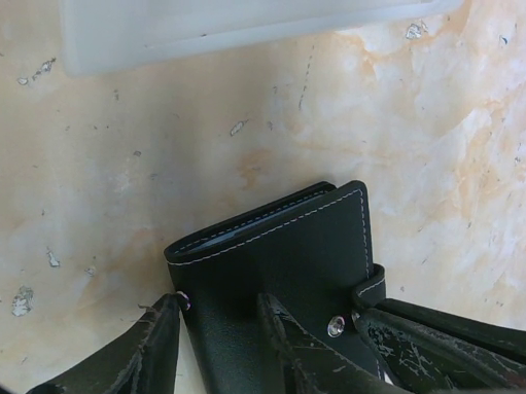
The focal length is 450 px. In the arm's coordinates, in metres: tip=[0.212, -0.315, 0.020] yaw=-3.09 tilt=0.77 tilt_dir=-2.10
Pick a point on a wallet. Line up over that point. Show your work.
Wallet: pixel (288, 251)
Where the gripper would land: (215, 304)
Offset right in the picture ≈ 0.025 m
Offset up in the picture ≈ 0.017 m
Picture right, in the arm's axes = (cos(yaw), sin(yaw)) = (cos(-3.09), sin(-3.09)) = (-0.999, -0.052)
Picture up, in the arm's axes = (-sin(yaw), cos(yaw)) = (0.052, -0.999)
Move = offset right × picture right + offset up × picture up = 0.025 × (-0.999, -0.052) + 0.017 × (0.052, -0.999) = (-0.024, -0.018) m
New position = tip + move = (0.212, -0.315) + (-0.024, -0.018) = (0.188, -0.333) m
Length of the move = √((-0.024)² + (-0.018)²) = 0.030 m
Already lined up (within 0.02 m)? 0.030 ≥ 0.02, so no
